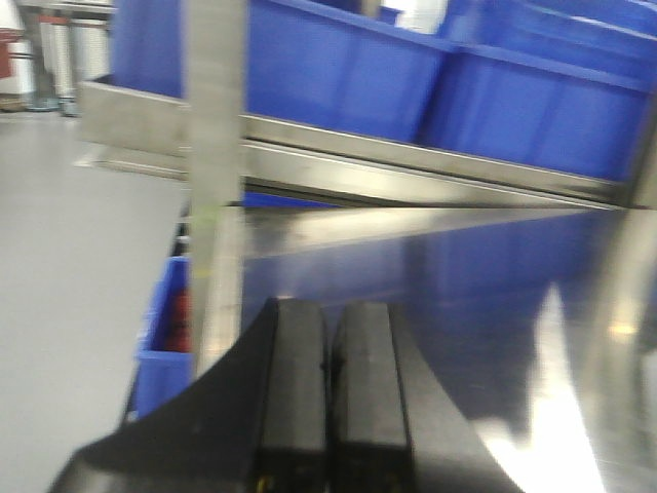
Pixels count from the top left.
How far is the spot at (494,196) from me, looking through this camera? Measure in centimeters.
The spot at (494,196) sits about 74.4 centimeters away.

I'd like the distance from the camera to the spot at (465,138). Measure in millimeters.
Approximately 719 millimeters.

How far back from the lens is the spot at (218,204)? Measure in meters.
It's roughly 0.618 meters from the lens.

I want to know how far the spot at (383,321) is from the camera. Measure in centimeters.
It's about 10.6 centimeters away.

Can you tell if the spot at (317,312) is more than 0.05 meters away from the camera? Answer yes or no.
yes

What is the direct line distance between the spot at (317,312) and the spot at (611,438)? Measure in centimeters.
approx 29.1 centimeters

